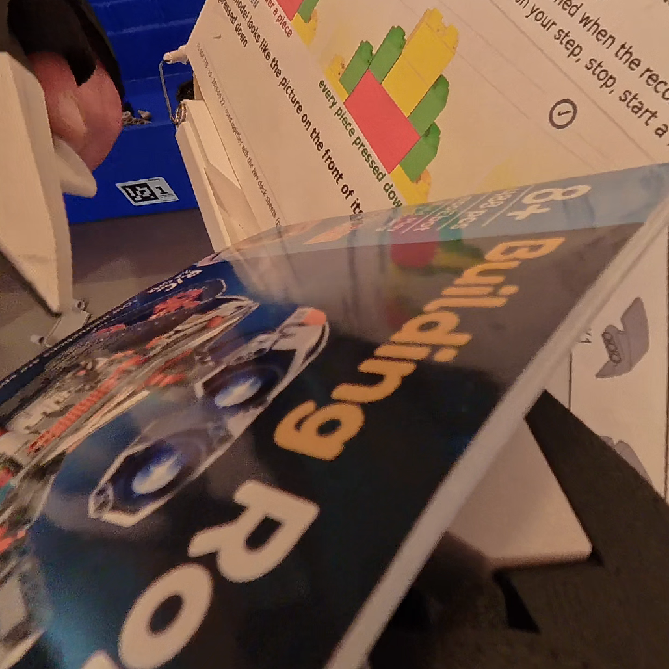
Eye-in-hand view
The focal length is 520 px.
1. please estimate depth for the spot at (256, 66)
Approx. 214 millimetres.
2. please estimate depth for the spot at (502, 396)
Approx. 52 millimetres.
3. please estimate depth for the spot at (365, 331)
Approx. 74 millimetres.
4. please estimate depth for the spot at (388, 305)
Approx. 80 millimetres.
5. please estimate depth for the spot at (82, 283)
Approx. 437 millimetres.
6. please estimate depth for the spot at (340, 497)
Approx. 49 millimetres.
